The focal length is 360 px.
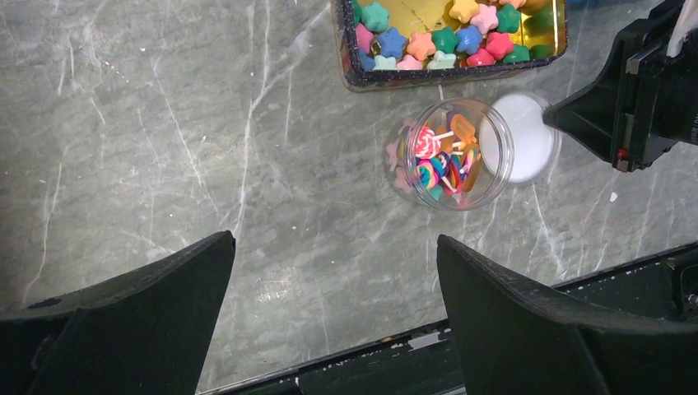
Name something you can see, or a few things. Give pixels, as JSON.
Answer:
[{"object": "small clear jar", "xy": [449, 157]}]

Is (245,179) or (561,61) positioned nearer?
(245,179)

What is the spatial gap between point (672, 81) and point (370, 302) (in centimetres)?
25.8

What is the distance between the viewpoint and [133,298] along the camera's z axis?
81 millimetres

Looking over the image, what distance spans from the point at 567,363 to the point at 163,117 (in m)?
0.285

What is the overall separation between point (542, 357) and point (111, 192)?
292 millimetres

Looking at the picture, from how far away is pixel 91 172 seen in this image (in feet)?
0.849

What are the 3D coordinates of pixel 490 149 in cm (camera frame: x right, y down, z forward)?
(12.8, -4.5, 31.9)

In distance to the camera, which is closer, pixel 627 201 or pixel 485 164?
pixel 485 164

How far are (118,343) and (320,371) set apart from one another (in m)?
0.265

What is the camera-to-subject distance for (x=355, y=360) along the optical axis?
1.038 ft

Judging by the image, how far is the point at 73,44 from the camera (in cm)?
24.9

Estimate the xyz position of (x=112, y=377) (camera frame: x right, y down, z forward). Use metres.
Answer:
(-0.049, 0.037, 0.074)

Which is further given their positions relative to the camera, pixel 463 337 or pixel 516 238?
pixel 516 238

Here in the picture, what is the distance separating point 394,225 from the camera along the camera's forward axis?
12.32 inches

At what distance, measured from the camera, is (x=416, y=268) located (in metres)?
0.322

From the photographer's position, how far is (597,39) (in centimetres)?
33.9

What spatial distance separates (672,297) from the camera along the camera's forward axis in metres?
0.389
